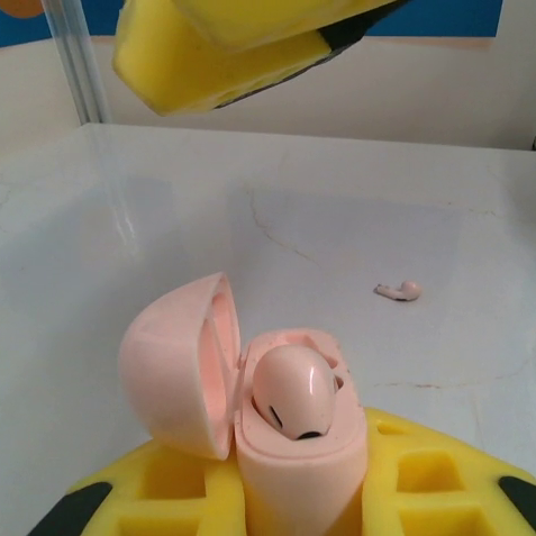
If the arm picks up the lid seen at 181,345 and sets it down on the tiny pale pink stemmed earbud seen at 293,379, is its sideways motion in the image rightward?
a: yes
b: no
a: yes
Split the photo with one vertical cut so the lid and the tiny pale pink stemmed earbud seen at 293,379 land in different parts: is the lid in the left or right part?
a: right
b: left
b: left
Would a gripper entering from the left border of the photo reach the pale pink charging case seen at 187,375 sooner than one entering from the right border?
a: no
b: yes
b: yes
